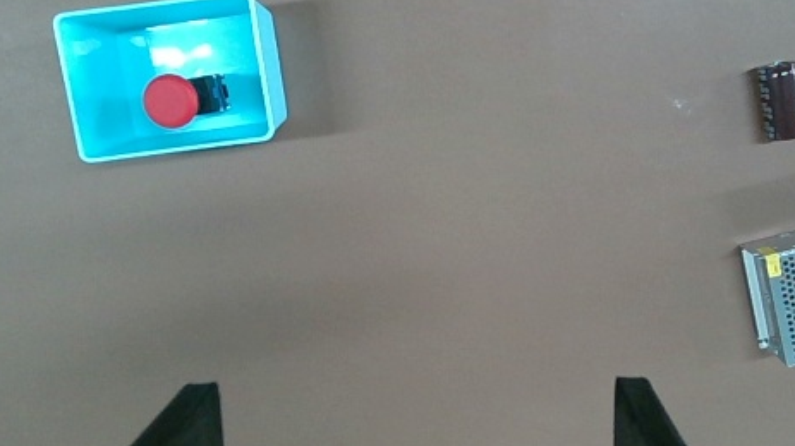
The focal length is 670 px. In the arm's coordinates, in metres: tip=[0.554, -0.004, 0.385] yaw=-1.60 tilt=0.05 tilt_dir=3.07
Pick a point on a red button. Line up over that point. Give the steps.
Red button: at (170, 98)
Where the gripper would land: (452, 156)
Error right in the picture ≈ -0.196 m
Error up in the picture ≈ 0.058 m
Picture right, in the arm's axes = (cos(yaw), sin(yaw)) = (cos(-1.60), sin(-1.60)) = (-0.029, -1.000)
Picture up, in the arm's axes = (-sin(yaw), cos(yaw)) = (1.000, -0.029)
Move = error right × picture right + error up × picture up = -0.196 × (-0.029, -1.000) + 0.058 × (1.000, -0.029) = (0.064, 0.194) m
New position = tip + move = (0.554, -0.004) + (0.064, 0.194) = (0.618, 0.190) m
Length of the move = √(0.064² + 0.194²) = 0.204 m
Lined up to begin with (within 0.02 m)? 0.204 ≥ 0.02, so no
